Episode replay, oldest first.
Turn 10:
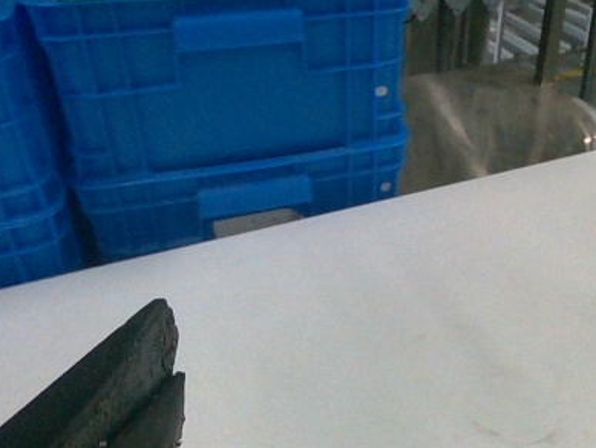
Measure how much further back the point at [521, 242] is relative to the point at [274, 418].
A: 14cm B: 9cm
A
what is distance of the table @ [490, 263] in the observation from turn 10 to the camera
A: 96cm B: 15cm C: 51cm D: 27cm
C
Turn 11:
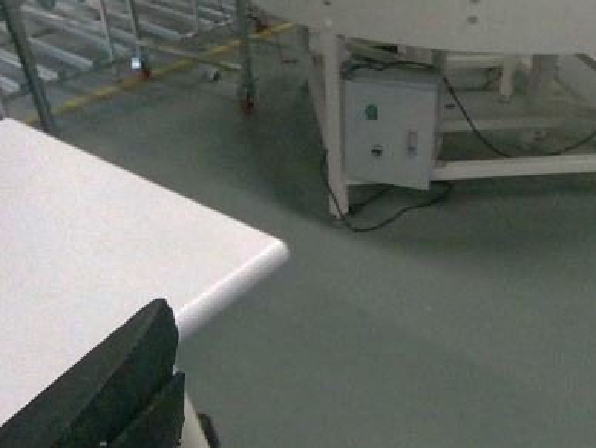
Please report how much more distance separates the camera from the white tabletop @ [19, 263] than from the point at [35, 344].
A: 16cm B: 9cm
B
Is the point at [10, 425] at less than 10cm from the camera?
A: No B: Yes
B
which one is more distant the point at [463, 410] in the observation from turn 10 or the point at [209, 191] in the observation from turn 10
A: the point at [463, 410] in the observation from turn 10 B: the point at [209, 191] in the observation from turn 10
B
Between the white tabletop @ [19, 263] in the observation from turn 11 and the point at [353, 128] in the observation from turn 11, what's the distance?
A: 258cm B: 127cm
B
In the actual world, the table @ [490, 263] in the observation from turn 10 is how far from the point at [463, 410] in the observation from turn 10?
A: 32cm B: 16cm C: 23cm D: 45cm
B
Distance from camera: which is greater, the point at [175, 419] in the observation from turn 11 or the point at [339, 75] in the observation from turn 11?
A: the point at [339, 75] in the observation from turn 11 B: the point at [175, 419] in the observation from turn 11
A
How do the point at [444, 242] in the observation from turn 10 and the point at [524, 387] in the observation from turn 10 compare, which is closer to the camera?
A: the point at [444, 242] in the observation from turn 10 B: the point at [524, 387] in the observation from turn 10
B
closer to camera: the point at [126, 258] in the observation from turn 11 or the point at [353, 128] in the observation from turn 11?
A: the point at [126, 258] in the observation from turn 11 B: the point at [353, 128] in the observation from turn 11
A
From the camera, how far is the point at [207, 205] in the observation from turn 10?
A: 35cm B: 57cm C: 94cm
B
